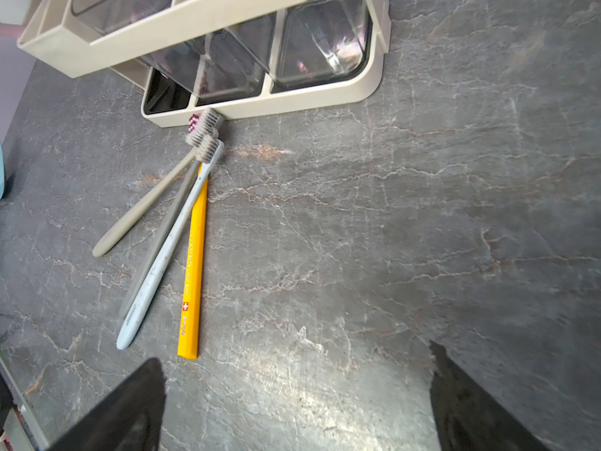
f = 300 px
What's the range from the camera to the yellow toothbrush at (188, 329) in cm? -> roughly 21.4 cm
Does the end effector need a leftward or rightward shift to align with the yellow toothbrush at (188, 329)? -> left
